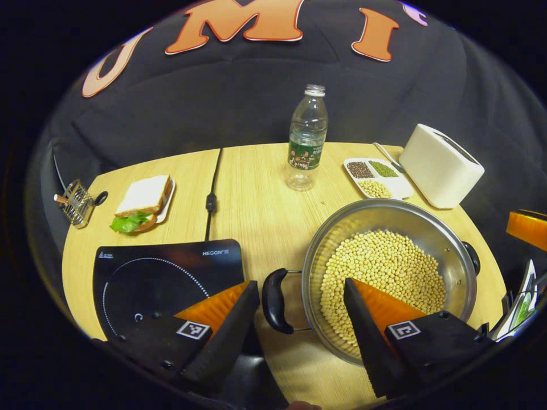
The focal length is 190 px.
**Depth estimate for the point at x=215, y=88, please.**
13.7 in from the camera.

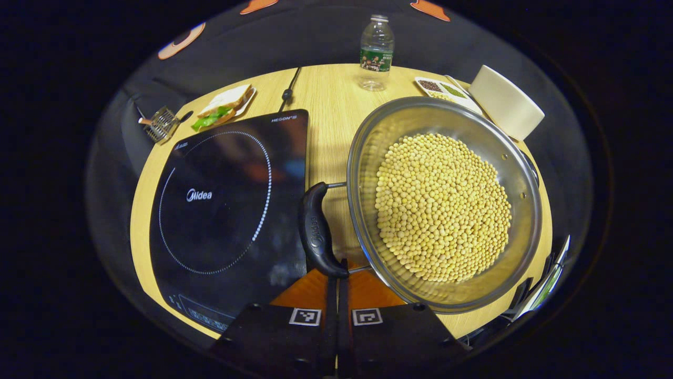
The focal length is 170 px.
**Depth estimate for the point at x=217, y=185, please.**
5.5 in from the camera.

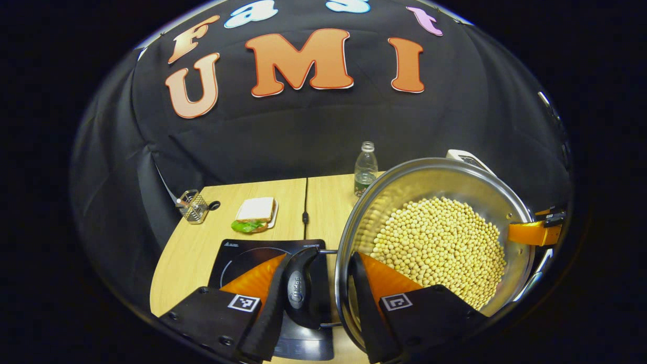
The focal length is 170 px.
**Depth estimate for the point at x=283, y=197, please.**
21.4 in from the camera.

